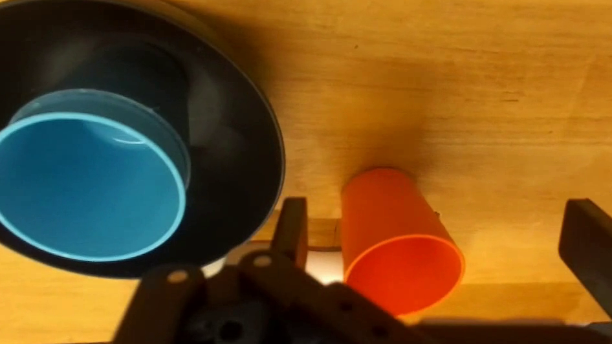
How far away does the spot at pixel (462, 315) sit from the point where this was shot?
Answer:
0.460 m
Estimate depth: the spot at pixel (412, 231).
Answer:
0.272 m
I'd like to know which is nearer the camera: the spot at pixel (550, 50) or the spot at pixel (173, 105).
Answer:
The spot at pixel (173, 105)
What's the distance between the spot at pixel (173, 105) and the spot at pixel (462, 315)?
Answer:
0.357 m
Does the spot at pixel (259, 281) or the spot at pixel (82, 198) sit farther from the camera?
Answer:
The spot at pixel (82, 198)
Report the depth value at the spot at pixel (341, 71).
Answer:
0.296 m
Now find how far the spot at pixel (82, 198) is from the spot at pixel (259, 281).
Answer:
0.171 m
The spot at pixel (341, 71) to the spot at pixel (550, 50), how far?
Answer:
0.138 m
